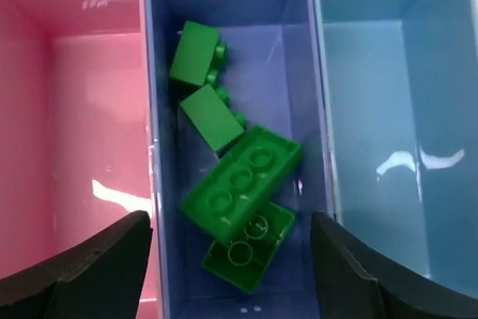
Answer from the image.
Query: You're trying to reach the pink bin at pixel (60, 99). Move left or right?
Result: left
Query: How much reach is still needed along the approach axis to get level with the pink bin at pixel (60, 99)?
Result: 11 cm
